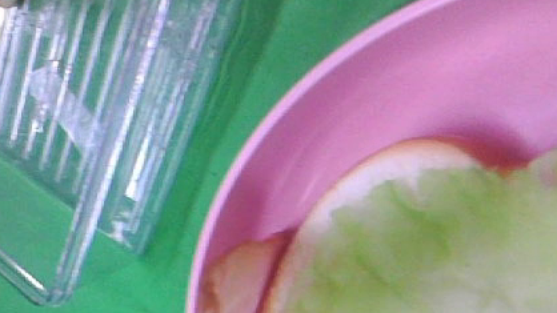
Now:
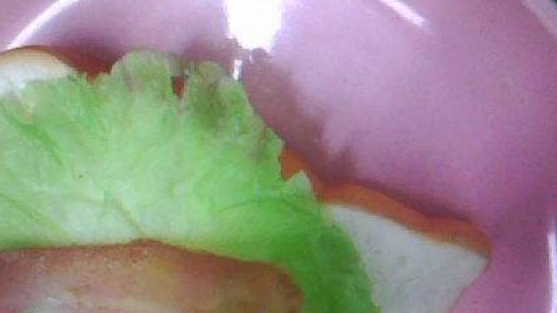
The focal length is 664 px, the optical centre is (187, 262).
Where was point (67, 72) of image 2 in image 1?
[470, 164]
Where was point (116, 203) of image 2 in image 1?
[504, 296]
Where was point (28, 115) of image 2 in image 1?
[420, 203]
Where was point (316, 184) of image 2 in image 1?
out of view
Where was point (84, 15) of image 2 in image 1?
[481, 106]
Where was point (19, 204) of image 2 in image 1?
[391, 284]
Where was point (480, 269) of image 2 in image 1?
out of view
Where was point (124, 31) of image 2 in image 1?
[525, 123]
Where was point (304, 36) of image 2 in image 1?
out of view
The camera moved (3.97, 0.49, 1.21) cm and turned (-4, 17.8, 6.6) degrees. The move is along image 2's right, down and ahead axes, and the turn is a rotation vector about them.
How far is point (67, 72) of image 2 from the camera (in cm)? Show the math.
In image 1: (470, 164)
Lens distortion: small
Without the rotation = (470, 164) rotated by (4, -17.8, -6.6) degrees = (236, 106)
Disparity in x = 236 - 67 = 169 px
Pixels from centre = 236 - 187 = 49 px
Depth = (focal length * move right - pixels from centre * move ahead) / disparity = (664 * 3.97 - 49 * 1.21) / 169 = (2636.08 - 59.29) / 169 = 2576.79 / 169 = 15.2 cm
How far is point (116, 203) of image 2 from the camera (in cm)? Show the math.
In image 1: (504, 296)
Lens distortion: small
Without the rotation = (504, 296) rotated by (4, -17.8, -6.6) degrees = (276, 226)
Disparity in x = 276 - 116 = 160 px
Pixels from centre = 276 - 187 = 89 px
Depth = (focal length * move right - pixels from centre * move ahead) / disparity = (664 * 3.97 - 89 * 1.21) / 160 = (2636.08 - 107.69) / 160 = 2528.39 / 160 = 15.8 cm
